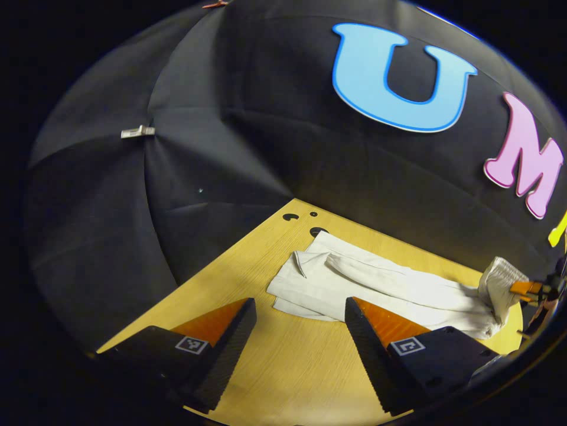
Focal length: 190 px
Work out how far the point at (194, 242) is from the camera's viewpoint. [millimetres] 624 millimetres
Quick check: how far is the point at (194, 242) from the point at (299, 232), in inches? 15.6 inches
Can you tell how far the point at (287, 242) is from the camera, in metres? 0.434 metres
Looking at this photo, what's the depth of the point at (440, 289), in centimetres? 31.3 centimetres
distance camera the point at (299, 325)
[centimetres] 25.0 centimetres
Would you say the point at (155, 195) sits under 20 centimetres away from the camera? no
